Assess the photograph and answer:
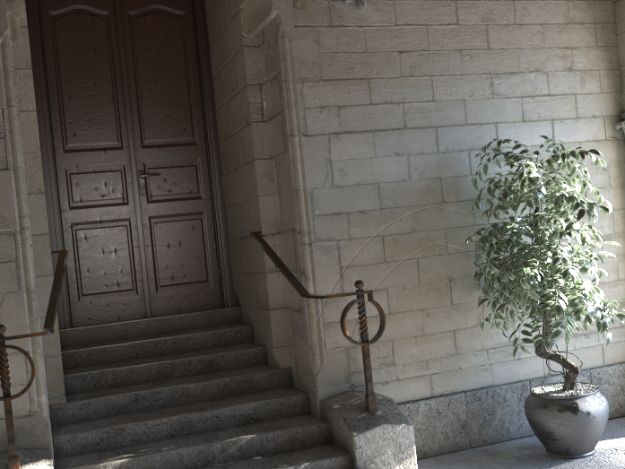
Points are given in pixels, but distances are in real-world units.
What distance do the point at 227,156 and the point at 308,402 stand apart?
5.33 ft

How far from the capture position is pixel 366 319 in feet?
12.2

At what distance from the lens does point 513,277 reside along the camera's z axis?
3.72 meters

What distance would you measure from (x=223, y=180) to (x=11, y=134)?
1668 millimetres

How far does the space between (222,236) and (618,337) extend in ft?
7.98

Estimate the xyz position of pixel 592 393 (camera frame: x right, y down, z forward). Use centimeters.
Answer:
(136, 77, 385)

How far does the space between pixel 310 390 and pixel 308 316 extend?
39cm

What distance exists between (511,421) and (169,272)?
2.20 meters

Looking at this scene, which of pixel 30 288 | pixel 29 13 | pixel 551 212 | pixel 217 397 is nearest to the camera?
pixel 30 288

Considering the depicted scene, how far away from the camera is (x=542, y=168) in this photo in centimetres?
394

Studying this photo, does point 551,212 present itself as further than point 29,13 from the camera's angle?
No

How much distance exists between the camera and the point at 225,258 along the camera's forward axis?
500 cm

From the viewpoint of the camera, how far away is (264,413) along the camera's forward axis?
3.99 metres

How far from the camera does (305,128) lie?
3.97m

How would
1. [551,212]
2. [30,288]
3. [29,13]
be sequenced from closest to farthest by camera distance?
[30,288]
[551,212]
[29,13]

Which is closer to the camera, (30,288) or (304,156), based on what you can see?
(30,288)

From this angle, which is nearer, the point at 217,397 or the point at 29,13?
the point at 217,397

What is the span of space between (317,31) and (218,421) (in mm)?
2005

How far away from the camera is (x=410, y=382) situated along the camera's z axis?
4.13 metres

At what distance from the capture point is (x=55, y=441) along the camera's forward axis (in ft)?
12.0

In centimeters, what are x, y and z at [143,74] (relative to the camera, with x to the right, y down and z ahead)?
(-104, -98, 490)

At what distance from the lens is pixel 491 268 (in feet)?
12.4

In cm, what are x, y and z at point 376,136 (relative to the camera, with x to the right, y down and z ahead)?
(33, -50, 410)
